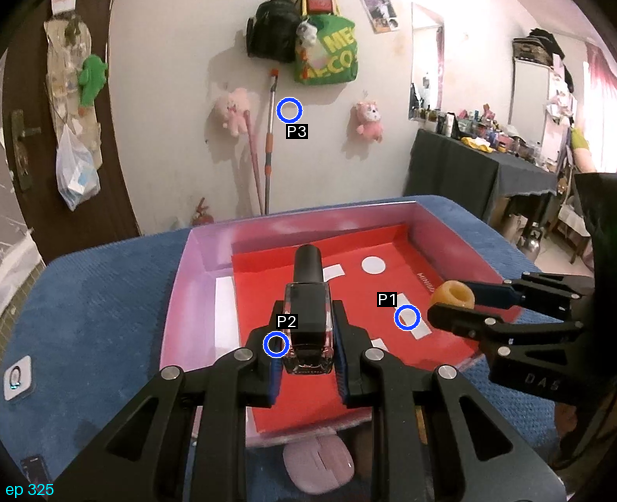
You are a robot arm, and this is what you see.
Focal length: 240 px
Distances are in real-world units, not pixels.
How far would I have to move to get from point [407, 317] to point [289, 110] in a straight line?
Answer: 121.7 cm
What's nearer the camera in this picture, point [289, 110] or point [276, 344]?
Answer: point [276, 344]
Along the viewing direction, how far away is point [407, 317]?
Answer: 24.8 cm
